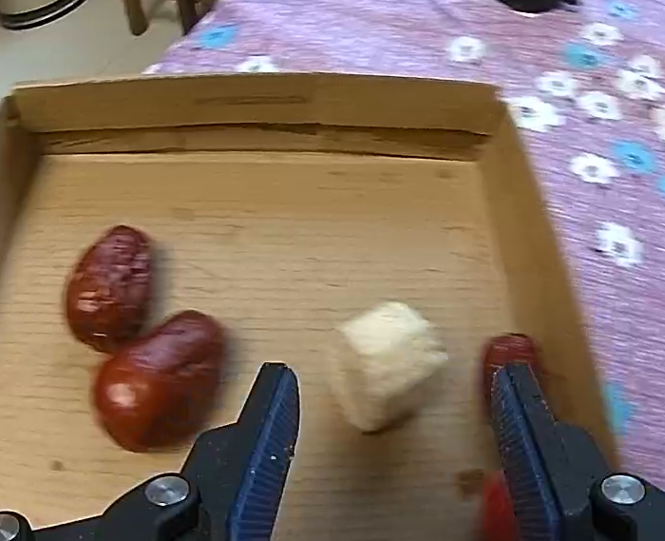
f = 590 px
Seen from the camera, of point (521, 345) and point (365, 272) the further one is point (365, 272).
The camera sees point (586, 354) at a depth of 16.0 centimeters.
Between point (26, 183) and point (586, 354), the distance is 22.0 centimeters.
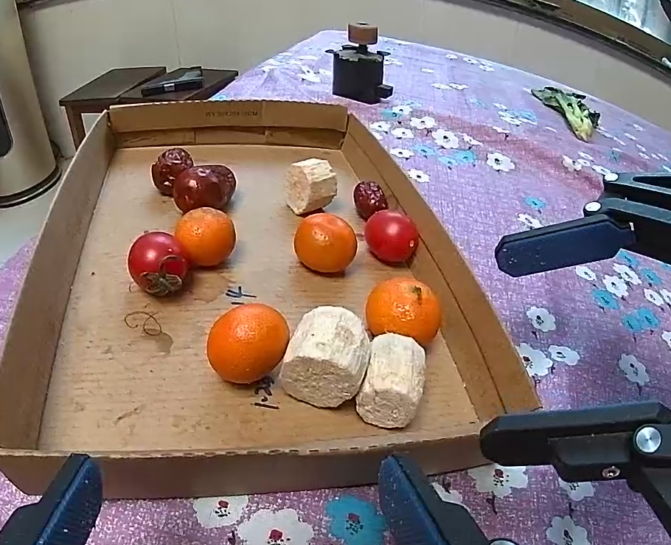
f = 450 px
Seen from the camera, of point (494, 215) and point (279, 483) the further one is point (494, 215).
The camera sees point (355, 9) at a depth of 132.7 centimeters.
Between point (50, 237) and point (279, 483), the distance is 16.2 centimeters.
